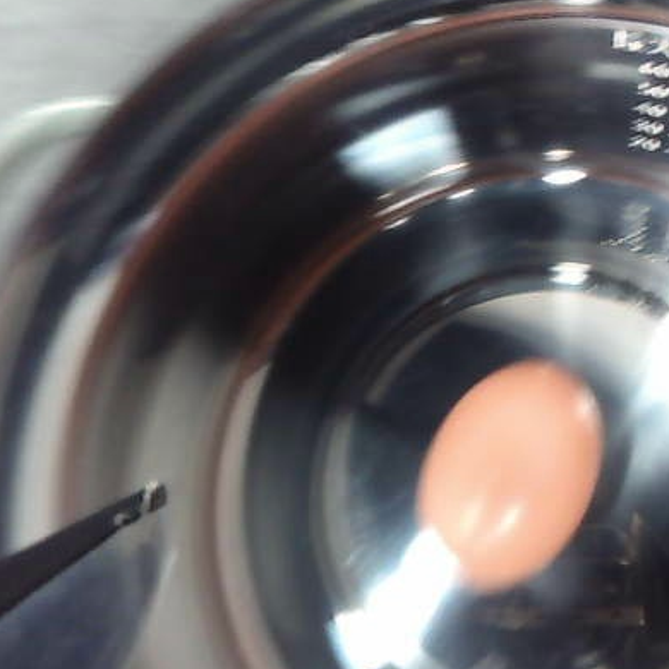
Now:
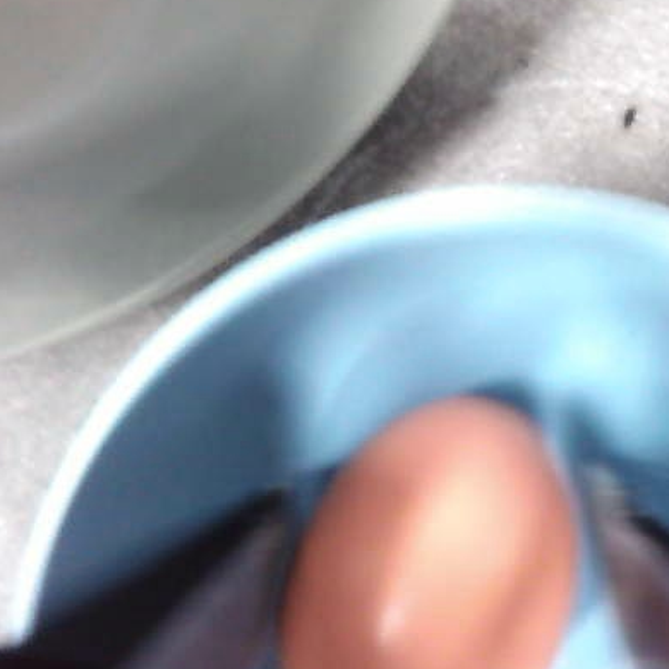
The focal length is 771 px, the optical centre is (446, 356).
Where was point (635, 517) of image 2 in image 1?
on the gripper
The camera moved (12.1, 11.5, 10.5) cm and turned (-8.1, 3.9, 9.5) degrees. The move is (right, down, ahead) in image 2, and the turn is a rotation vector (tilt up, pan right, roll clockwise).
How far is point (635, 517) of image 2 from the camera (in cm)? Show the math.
In image 1: it moves with the camera, so can't triangulate
Depth by eye: about 11.8 cm
